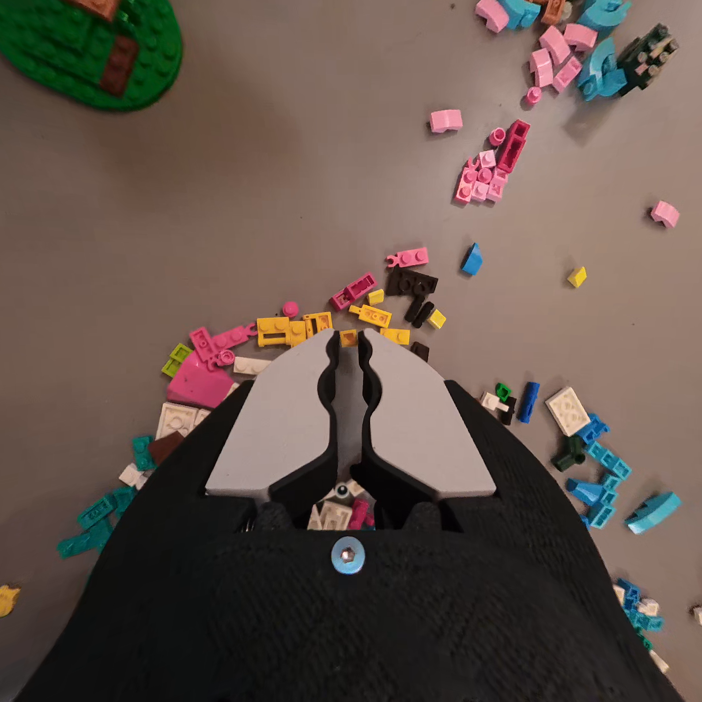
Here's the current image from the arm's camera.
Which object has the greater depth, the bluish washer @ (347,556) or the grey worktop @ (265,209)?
The grey worktop

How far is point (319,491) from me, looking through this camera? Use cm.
7.3 centimetres

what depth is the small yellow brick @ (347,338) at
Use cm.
15.6 centimetres

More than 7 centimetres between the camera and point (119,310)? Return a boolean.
True

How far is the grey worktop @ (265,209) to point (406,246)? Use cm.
7.4 centimetres

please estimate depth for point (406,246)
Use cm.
15.7 centimetres

